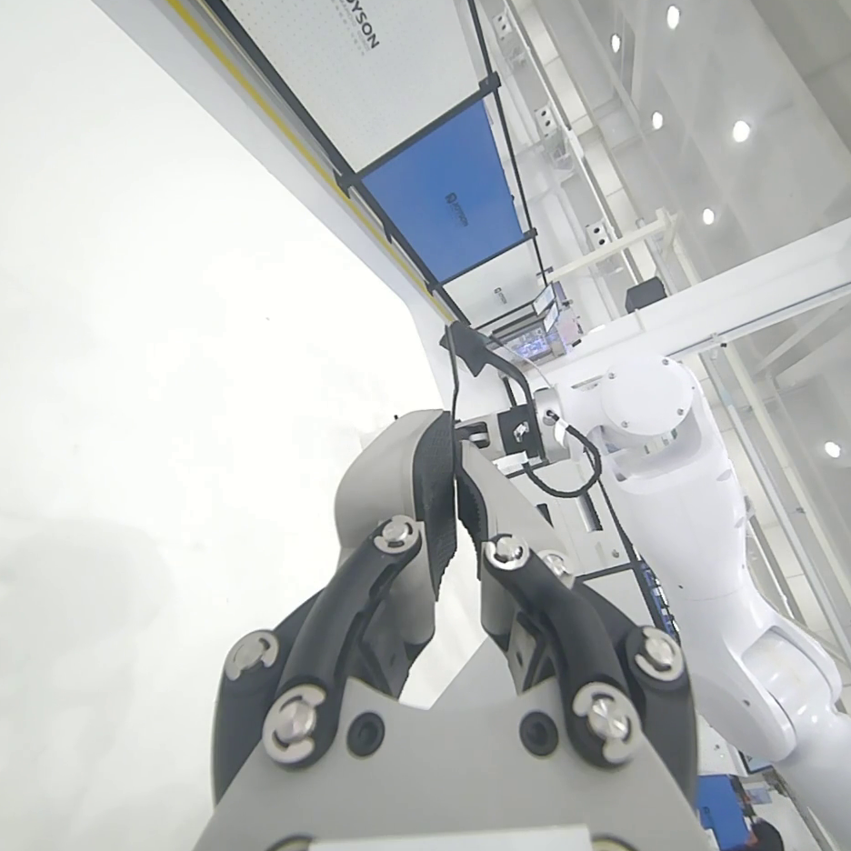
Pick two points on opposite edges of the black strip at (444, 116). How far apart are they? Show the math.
Physical size ≈ 89.0 cm
Edge pixels: (358, 180), (498, 78)
Size in pixels = √((498 - 358)² + (180 - 78)²) = 173 px
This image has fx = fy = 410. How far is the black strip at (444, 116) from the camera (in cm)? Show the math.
Depth = focal length · physical size / size in pixels = 410 · 89.0 / 173 = 210.9 cm
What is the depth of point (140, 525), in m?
0.204
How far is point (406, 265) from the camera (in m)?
3.220
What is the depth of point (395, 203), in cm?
259.2
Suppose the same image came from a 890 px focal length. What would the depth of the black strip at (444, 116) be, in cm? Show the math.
Depth = focal length · physical size / size in pixels = 890 · 89.0 / 173 = 457.9 cm
